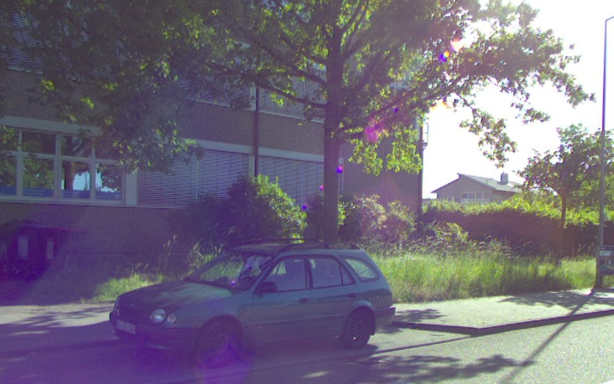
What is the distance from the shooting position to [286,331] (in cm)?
831

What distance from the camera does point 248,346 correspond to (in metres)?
8.72

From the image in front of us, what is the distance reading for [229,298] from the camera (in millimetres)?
7734

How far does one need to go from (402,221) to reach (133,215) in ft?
37.0

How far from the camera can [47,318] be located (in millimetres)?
9623

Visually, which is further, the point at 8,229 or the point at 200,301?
the point at 8,229

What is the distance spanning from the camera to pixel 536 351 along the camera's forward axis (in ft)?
30.1

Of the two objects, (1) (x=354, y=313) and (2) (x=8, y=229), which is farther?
(2) (x=8, y=229)

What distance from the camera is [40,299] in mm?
11779

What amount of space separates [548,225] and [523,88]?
43.0ft

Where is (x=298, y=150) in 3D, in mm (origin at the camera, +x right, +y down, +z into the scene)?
(-376, -1620, 26980)

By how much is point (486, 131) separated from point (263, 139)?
9295 mm

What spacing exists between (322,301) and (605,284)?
49.4 ft

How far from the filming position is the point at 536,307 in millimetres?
13930

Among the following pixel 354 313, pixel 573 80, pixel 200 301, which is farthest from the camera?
pixel 573 80

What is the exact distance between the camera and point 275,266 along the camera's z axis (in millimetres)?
9608

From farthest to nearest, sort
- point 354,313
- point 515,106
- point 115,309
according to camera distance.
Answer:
point 515,106 → point 354,313 → point 115,309

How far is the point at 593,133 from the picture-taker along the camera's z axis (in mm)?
23539

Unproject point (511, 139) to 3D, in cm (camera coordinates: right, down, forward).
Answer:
(581, -140, 1928)

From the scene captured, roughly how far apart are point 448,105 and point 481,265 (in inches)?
174

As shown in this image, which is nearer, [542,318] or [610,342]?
[610,342]

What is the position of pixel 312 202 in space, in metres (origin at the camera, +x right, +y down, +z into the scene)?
(0.18, 0.36, 22.81)

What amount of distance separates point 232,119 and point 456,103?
9000mm
